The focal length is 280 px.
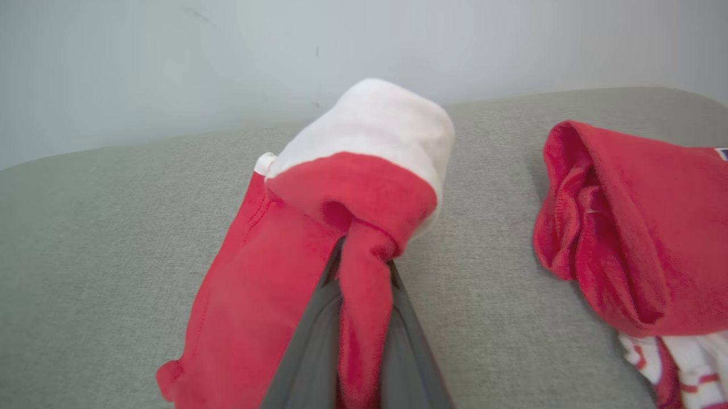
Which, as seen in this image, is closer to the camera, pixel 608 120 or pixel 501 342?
pixel 501 342

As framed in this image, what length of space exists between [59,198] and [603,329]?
0.562m

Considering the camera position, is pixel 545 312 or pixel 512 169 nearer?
pixel 545 312

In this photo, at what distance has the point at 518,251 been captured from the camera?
164mm

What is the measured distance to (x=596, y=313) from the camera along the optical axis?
0.446ft

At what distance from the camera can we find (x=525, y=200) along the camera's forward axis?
181 mm

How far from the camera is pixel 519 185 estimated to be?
0.189 metres

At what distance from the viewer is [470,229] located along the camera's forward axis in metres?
0.178

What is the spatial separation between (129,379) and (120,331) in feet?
0.131

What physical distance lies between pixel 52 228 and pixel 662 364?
532 mm

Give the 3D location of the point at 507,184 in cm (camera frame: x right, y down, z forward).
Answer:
(10.2, -2.8, 19.1)

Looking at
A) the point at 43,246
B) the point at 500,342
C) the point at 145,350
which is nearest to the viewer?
the point at 500,342

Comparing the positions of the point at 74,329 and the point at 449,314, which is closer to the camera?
the point at 449,314

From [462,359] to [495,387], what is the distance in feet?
0.061

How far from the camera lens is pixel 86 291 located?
0.756 ft

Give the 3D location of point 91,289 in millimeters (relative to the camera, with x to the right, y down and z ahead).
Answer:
(-229, 54, 230)

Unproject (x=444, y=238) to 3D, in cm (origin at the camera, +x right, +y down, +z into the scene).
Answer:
(5.4, 0.8, 17.8)

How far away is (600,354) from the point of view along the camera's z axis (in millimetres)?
128

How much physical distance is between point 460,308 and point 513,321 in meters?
0.027

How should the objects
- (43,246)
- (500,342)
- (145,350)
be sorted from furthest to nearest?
1. (43,246)
2. (145,350)
3. (500,342)

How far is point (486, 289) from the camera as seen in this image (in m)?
0.155

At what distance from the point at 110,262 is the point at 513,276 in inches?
12.62

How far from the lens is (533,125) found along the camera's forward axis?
221 millimetres
